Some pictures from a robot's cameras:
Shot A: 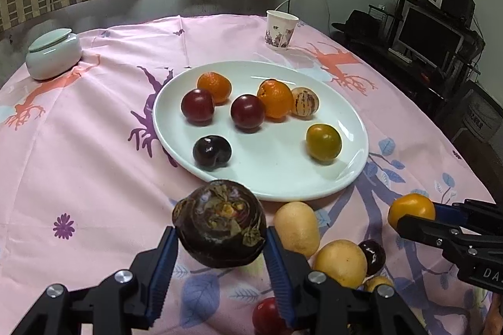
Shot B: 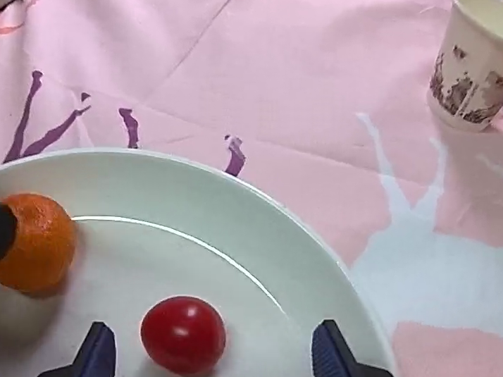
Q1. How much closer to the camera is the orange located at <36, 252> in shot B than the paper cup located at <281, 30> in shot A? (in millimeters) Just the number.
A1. 263

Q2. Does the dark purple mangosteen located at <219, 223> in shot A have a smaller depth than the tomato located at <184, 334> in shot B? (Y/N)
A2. Y

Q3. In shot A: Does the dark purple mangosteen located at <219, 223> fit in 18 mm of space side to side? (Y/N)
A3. N

